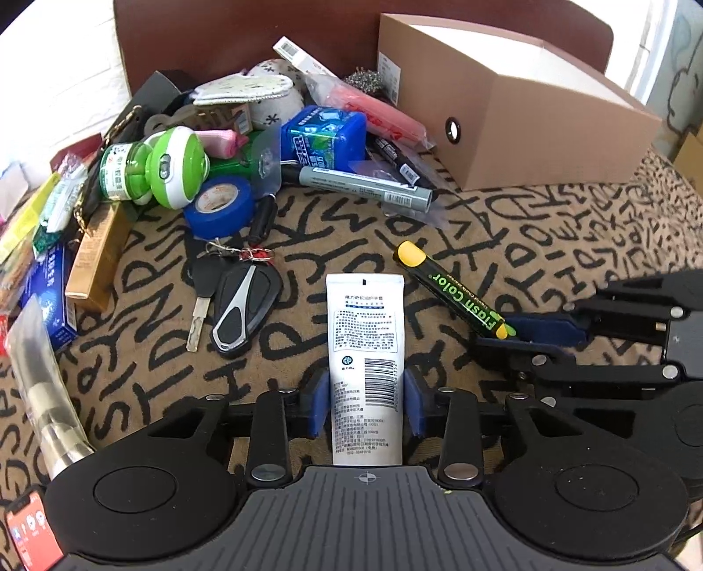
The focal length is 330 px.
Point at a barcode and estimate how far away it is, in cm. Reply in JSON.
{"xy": [379, 371], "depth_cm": 14.5}
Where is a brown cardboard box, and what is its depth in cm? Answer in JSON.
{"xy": [535, 116], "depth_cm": 21.7}
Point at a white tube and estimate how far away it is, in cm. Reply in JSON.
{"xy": [364, 304], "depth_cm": 16.2}
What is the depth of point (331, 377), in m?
0.144
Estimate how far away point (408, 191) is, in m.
0.213
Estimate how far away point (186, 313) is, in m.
0.189
